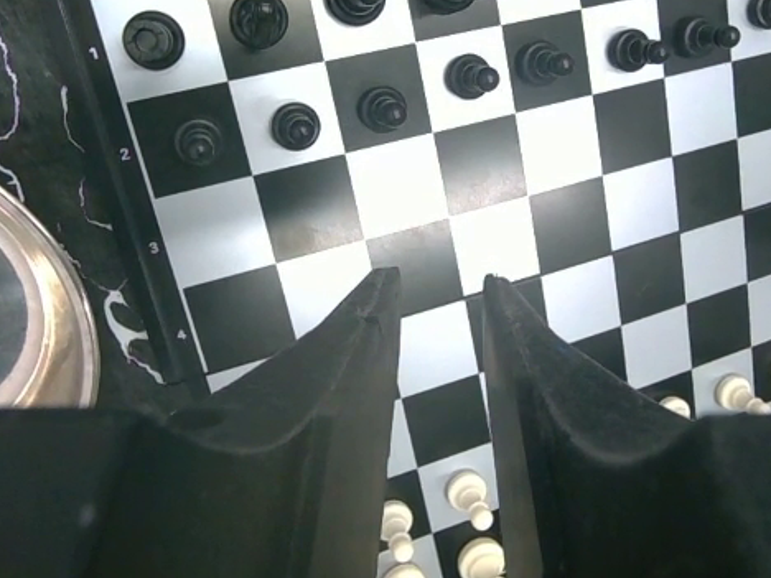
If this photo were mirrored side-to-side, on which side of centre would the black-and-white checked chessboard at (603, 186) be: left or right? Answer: left
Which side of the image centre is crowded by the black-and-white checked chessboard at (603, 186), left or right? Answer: right
